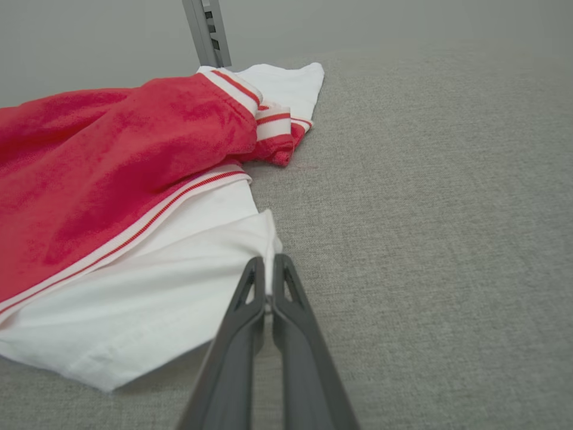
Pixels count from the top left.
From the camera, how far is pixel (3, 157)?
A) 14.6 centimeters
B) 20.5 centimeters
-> B
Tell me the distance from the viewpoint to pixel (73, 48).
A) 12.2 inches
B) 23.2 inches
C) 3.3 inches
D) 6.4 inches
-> B
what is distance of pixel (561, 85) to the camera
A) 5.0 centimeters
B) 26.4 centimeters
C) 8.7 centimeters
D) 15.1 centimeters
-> B
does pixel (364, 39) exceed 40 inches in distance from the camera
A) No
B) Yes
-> A
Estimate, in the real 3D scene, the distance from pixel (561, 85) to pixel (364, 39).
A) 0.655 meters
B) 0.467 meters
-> B
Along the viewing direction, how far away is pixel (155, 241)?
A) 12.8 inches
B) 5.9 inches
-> B
